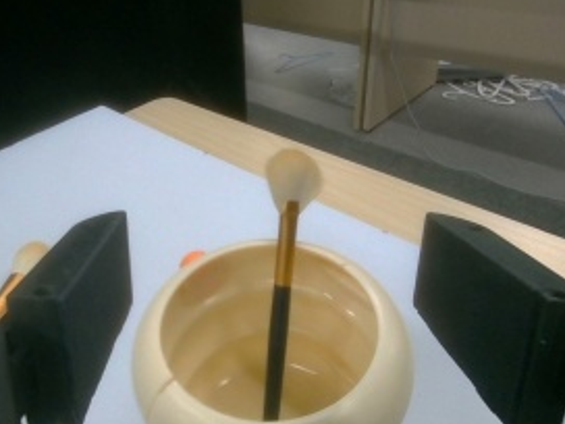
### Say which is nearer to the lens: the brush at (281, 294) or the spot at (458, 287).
spot at (458, 287)

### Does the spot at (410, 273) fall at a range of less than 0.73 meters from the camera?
Yes.

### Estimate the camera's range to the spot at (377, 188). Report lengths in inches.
17.2

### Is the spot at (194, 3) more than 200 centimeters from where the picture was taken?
No.

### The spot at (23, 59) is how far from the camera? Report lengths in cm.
95.8

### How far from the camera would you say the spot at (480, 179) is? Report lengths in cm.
156.3

